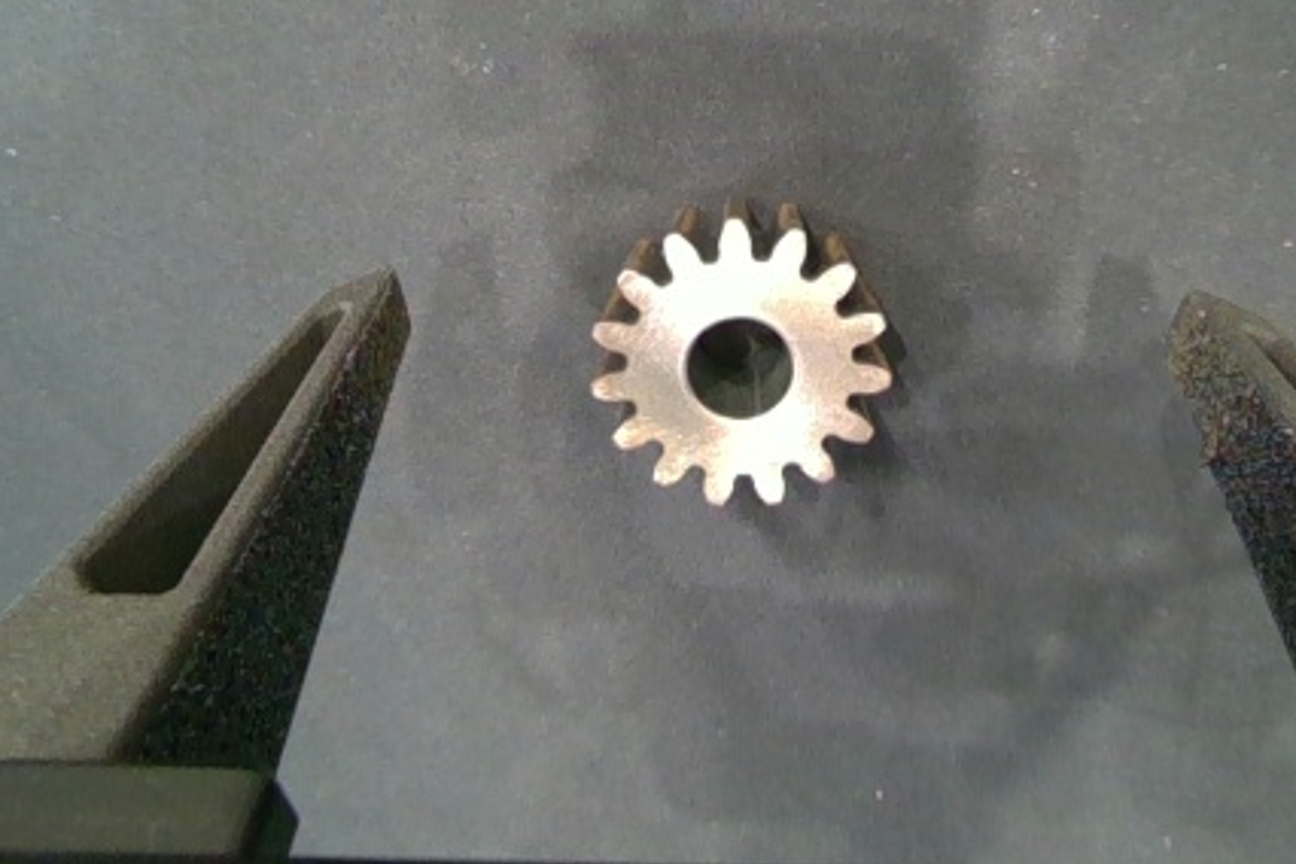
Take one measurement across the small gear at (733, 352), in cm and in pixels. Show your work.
Physical size ≈ 3.9 cm
Endpoints: (609, 352), (880, 352)
Size in pixels = 880 − 609 = 271 px
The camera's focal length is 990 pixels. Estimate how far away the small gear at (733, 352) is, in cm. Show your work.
Distance = focal length × physical size ÷ size in pixels = 990 × 3.9 ÷ 271 = 14.2 cm
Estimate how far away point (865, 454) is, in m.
0.170
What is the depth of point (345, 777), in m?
0.194
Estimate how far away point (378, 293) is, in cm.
12.2
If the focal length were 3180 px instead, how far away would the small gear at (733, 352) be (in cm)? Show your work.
Distance = focal length × physical size ÷ size in pixels = 3180 × 3.9 ÷ 271 = 45.8 cm
